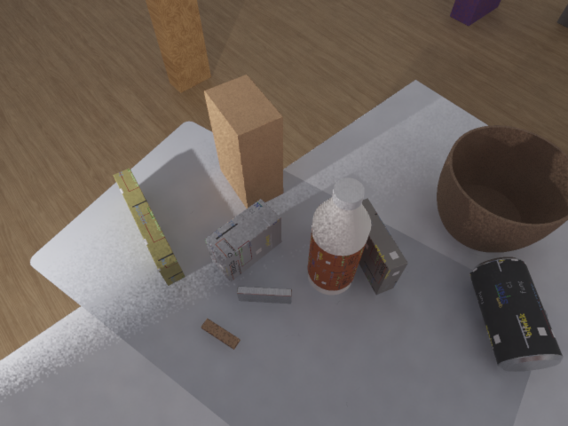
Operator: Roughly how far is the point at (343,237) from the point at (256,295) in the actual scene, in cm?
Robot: 15.4 centimetres
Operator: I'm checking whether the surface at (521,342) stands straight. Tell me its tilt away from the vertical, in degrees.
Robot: 57°
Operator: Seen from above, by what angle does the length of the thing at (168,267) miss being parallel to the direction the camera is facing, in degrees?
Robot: 31°
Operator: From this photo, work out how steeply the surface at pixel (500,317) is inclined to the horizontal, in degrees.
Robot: 54°
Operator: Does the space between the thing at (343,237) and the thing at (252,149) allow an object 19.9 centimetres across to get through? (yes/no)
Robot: no
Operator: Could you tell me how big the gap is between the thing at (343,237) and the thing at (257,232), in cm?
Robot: 5.0 centimetres
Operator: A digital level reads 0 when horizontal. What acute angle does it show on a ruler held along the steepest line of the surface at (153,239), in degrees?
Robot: 0°
